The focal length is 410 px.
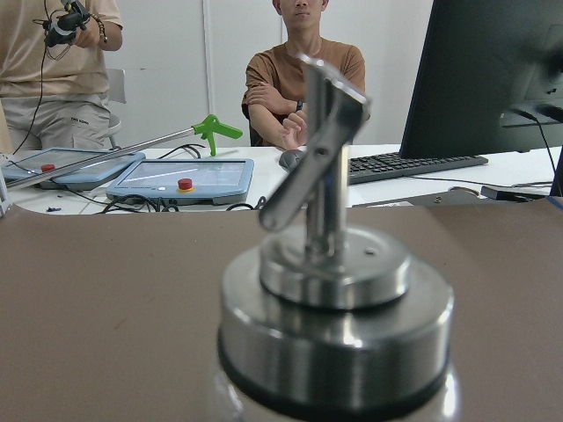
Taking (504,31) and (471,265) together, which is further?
(504,31)

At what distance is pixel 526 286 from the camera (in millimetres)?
419

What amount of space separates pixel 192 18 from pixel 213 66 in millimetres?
268

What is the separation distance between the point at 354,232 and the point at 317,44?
1.341 meters

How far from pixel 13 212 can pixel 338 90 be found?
546mm

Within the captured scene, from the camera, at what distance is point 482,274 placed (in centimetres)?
43.7

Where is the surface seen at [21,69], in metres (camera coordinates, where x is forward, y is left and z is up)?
(1.442, 0.930, 0.501)

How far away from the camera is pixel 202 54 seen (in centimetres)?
228.3

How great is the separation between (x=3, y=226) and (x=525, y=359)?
599 mm

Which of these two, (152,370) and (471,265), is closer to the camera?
(152,370)

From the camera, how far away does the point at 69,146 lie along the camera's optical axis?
4.709 feet

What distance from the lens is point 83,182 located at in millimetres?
898

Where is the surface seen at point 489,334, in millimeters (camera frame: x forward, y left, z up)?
(353, -180, -109)

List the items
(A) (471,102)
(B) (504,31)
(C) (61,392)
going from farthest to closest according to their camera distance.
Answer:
(A) (471,102) → (B) (504,31) → (C) (61,392)

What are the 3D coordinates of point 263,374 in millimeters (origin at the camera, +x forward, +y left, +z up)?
(161, 8, -66)

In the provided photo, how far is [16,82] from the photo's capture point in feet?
4.733

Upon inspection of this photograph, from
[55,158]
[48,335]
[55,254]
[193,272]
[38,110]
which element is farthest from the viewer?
[38,110]

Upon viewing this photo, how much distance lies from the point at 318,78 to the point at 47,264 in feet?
1.346

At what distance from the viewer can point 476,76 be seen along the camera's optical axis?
0.642 meters

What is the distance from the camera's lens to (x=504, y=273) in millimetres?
439

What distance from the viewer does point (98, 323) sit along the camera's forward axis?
36.2 cm

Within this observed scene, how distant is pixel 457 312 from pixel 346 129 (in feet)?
0.943
